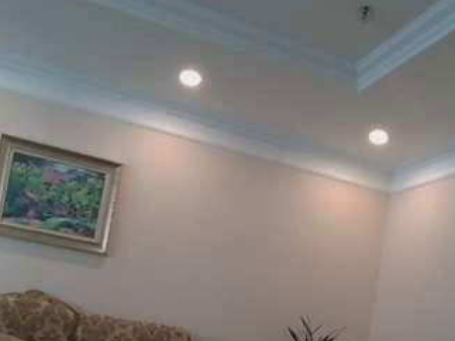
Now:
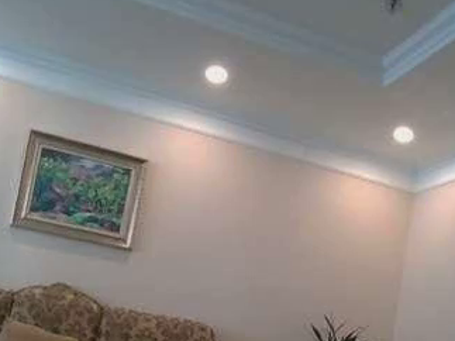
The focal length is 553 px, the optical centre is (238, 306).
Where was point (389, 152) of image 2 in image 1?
[366, 154]
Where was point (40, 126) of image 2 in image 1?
[11, 130]
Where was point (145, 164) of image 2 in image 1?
[120, 167]
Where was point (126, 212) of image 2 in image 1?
[100, 216]
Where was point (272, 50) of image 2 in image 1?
[245, 55]
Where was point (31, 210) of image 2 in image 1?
[4, 216]
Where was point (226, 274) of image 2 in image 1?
[202, 277]
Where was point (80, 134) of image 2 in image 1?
[53, 138]
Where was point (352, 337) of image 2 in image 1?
[329, 339]
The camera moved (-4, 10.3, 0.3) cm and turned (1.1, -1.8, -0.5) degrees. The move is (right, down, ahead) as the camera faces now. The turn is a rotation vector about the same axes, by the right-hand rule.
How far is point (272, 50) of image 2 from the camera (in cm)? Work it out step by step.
Match in image 1: (245, 55)
Lens distortion: small
Without the rotation = (245, 55) rotated by (-1.1, 1.8, 0.5) degrees = (264, 68)
Shift in y = 68 - 50 = 18 px
Pixels from centre = 68 - 306 = -238 px
Depth = (focal length · move down - pixels from centre · move ahead) / shift = (553 · 10.3 - (-238) · 0.3) / 18 = (5695.9 - (-71.4)) / 18 = 5767.3 / 18 = 320.4 cm
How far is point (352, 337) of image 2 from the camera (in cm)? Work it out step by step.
Match in image 1: (329, 339)
Lens distortion: small
Without the rotation = (329, 339) rotated by (-1.1, 1.8, 0.5) degrees = (347, 351)
Shift in y = 351 - 337 = 14 px
Pixels from centre = 351 - 306 = 45 px
Depth = (focal length · move down - pixels from centre · move ahead) / shift = (553 · 10.3 - 45 · 0.3) / 14 = (5695.9 - 13.5) / 14 = 5682.4 / 14 = 405.9 cm
